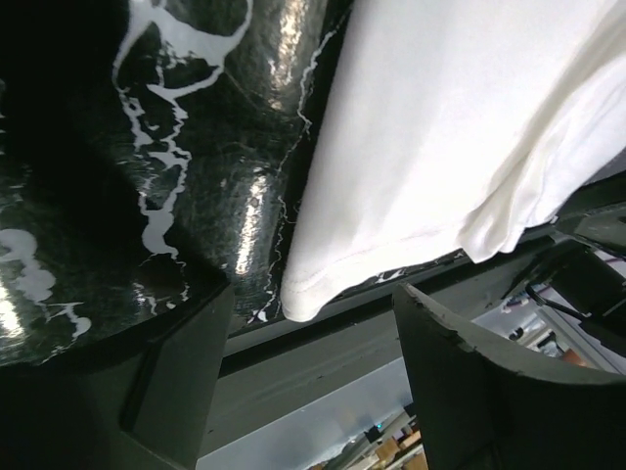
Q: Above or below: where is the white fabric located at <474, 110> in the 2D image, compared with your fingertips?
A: Above.
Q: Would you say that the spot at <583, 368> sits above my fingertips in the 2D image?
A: No.
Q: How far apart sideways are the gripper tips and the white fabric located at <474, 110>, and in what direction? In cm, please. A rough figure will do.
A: Right 6 cm.
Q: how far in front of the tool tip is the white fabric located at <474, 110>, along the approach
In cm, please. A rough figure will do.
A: 5 cm.
